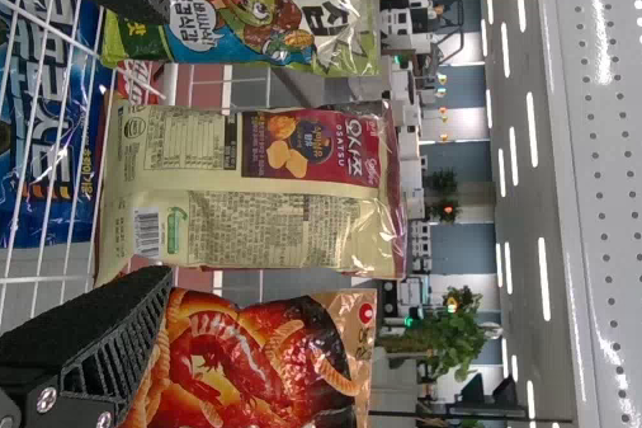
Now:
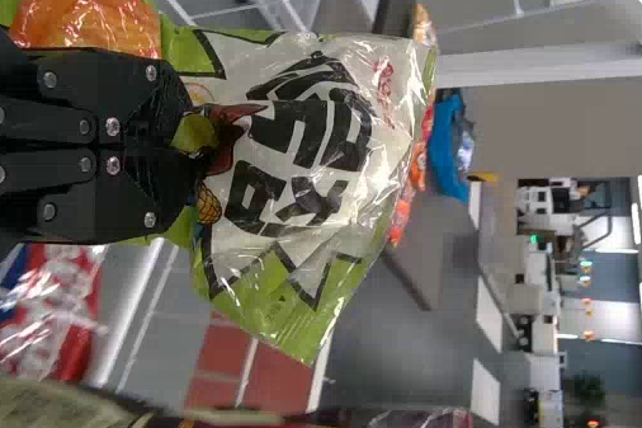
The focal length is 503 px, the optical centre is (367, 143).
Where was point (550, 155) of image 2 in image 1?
out of view
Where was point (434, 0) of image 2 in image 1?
out of view
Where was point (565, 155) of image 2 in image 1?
out of view
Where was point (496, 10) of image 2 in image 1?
out of view
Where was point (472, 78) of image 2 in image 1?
out of view
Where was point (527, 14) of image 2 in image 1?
out of view
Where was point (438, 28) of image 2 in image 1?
out of view
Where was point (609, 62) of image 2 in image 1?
out of view
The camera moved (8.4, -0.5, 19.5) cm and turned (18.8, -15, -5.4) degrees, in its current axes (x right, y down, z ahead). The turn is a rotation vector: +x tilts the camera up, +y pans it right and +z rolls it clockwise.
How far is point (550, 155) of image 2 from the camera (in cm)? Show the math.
In image 1: out of view, so can't triangulate
Depth by eye: about 210.9 cm
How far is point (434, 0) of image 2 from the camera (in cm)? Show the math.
In image 1: out of view, so can't triangulate
Depth by eye: about 186.4 cm
